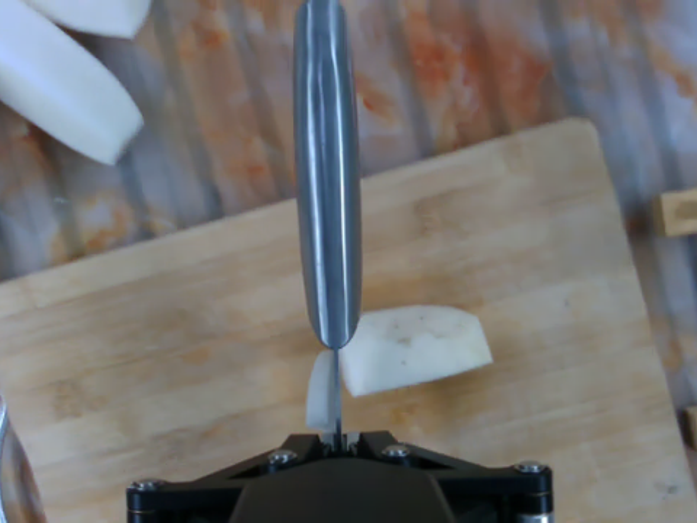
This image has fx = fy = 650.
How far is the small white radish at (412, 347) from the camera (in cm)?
31.6
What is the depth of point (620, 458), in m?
0.337
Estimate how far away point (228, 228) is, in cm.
34.1
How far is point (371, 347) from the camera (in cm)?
31.4
